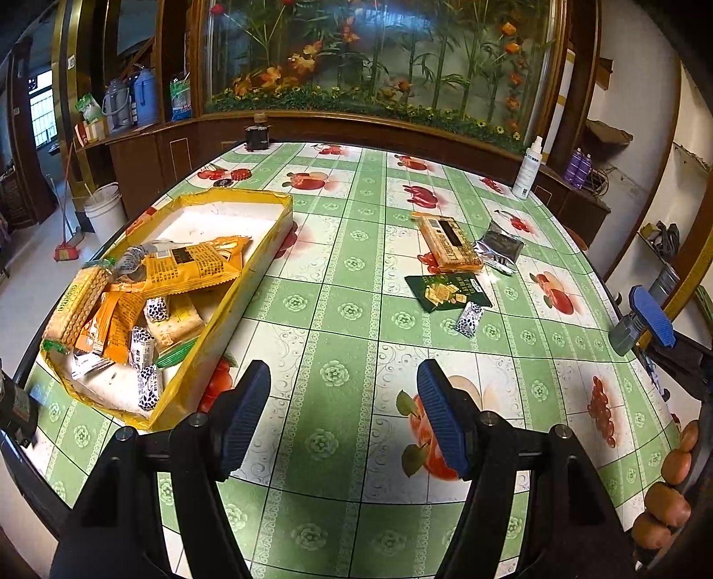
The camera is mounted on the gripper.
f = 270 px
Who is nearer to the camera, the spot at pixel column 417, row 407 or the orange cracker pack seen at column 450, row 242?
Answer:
the spot at pixel column 417, row 407
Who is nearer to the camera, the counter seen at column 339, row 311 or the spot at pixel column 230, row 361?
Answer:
the spot at pixel column 230, row 361
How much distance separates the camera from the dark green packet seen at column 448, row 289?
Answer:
0.277 m
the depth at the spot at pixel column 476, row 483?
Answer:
0.051 m
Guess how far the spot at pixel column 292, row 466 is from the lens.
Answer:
0.156 m
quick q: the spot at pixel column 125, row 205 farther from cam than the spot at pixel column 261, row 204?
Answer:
yes
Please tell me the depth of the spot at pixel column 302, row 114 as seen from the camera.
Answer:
1.082 m
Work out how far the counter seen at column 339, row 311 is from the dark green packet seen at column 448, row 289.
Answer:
0.119 m
